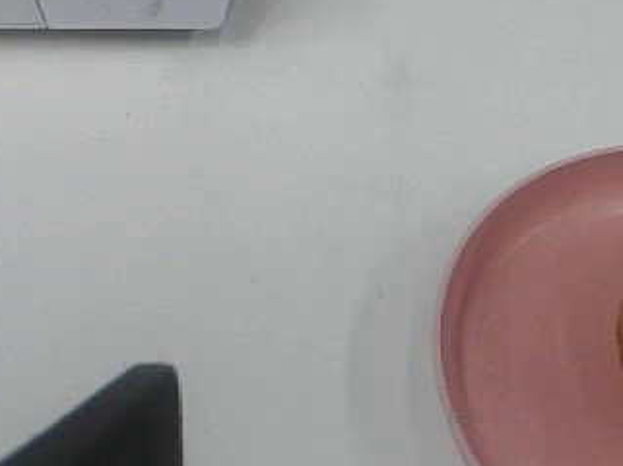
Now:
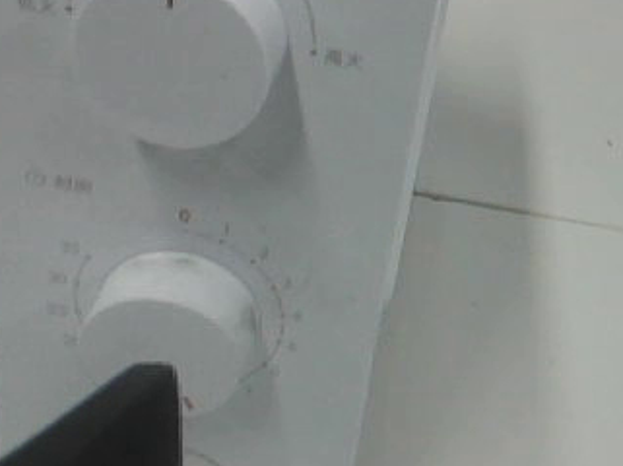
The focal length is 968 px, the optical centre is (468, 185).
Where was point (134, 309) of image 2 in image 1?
out of view
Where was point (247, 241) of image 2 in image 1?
out of view
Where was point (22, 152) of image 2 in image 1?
out of view
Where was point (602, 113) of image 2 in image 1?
out of view
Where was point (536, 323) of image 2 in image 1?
out of view
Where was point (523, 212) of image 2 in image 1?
out of view
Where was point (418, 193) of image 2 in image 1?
out of view
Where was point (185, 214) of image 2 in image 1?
out of view
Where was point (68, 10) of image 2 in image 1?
out of view
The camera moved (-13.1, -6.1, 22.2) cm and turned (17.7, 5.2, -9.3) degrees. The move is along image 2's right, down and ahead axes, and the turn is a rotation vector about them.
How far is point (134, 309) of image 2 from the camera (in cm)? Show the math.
In image 1: out of view, so can't triangulate
Depth ≈ 20.8 cm
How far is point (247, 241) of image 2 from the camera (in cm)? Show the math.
In image 1: out of view, so can't triangulate
Depth ≈ 21.6 cm
